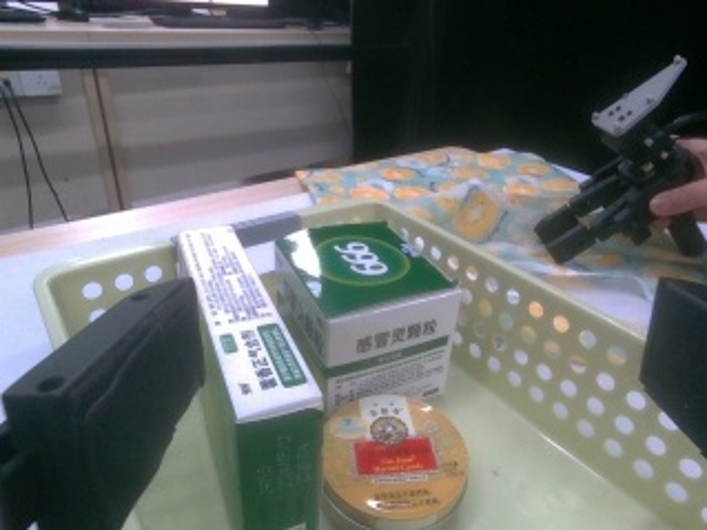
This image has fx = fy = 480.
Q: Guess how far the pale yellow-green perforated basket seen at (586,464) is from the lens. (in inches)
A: 9.8 inches.
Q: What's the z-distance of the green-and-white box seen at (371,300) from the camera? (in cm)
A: 23.6 centimetres.
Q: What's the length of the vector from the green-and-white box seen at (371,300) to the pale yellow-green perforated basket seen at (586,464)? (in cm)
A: 14.2 centimetres.
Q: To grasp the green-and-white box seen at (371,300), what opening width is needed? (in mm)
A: 86 millimetres.
